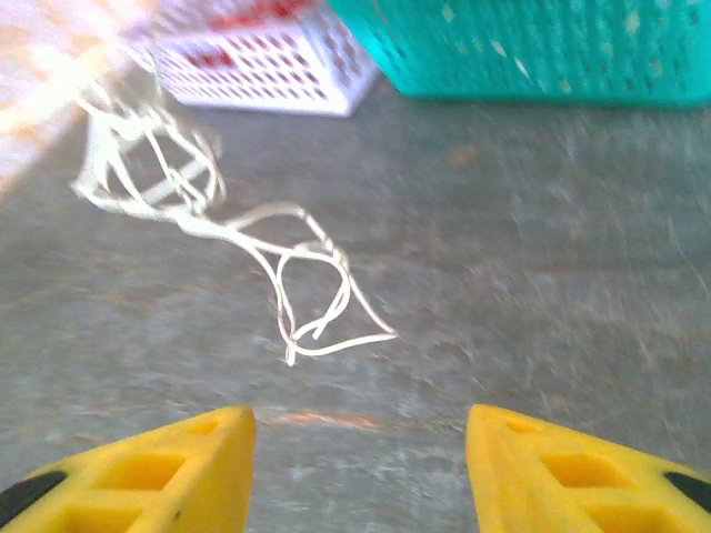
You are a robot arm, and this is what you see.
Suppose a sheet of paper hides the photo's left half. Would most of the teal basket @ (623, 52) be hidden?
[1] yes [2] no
2
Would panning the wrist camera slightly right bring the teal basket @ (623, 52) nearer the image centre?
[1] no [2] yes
2
